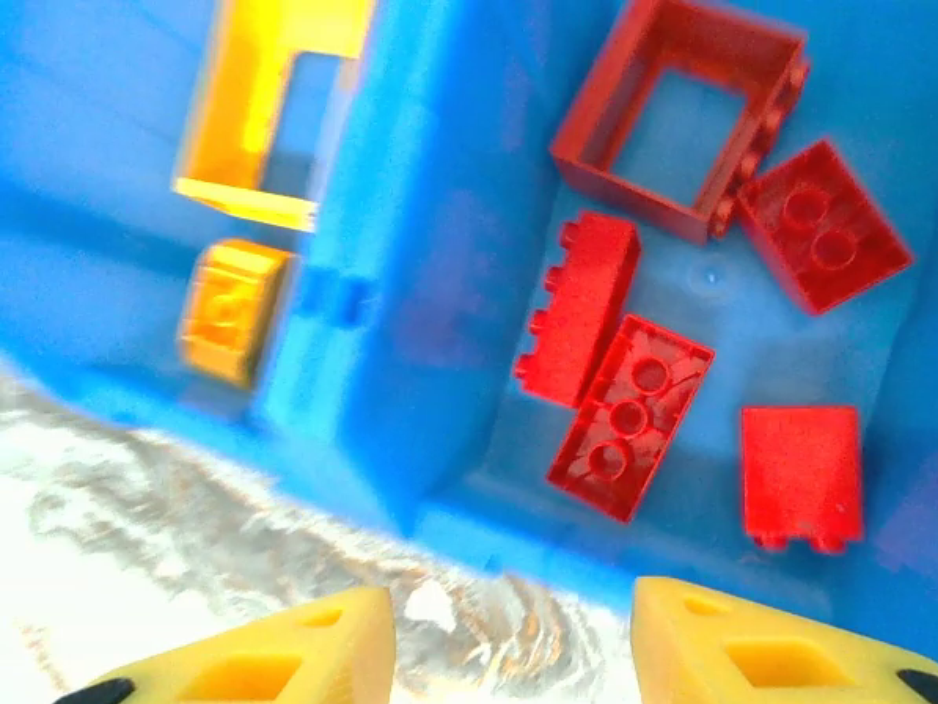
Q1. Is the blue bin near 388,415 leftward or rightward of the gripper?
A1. left

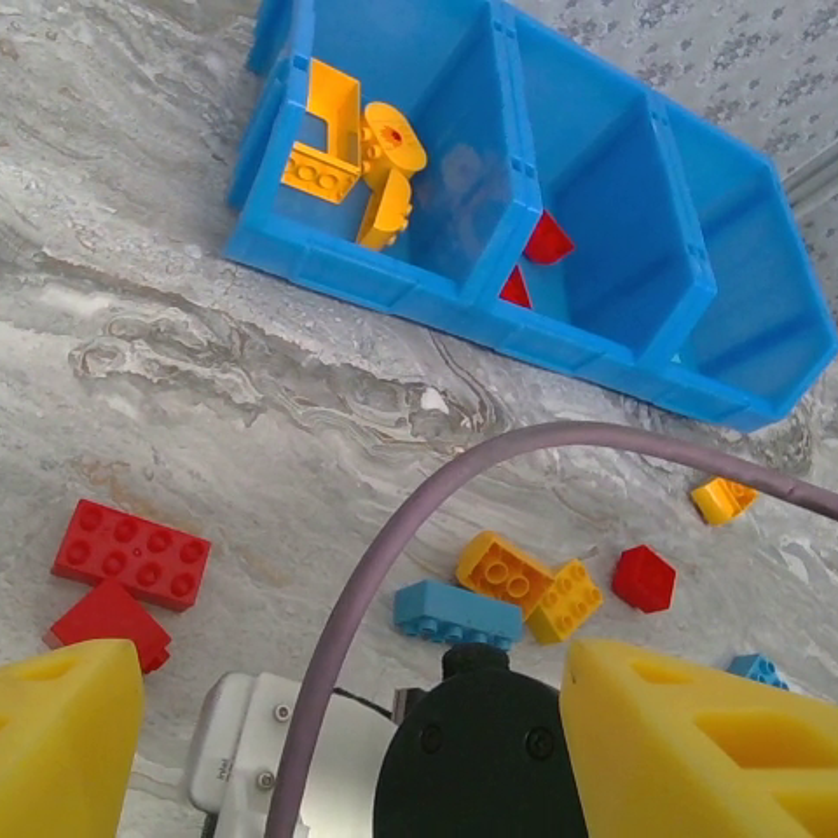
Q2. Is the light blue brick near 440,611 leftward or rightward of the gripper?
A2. right

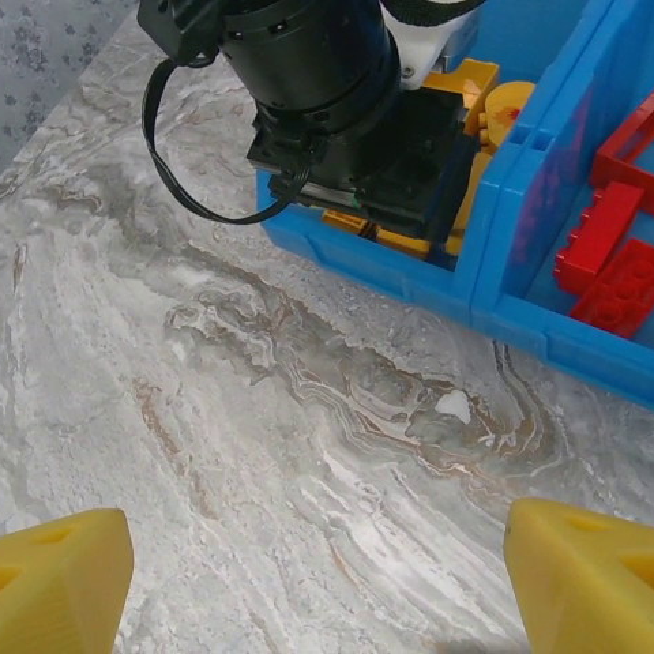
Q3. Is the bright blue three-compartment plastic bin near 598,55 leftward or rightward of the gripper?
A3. right

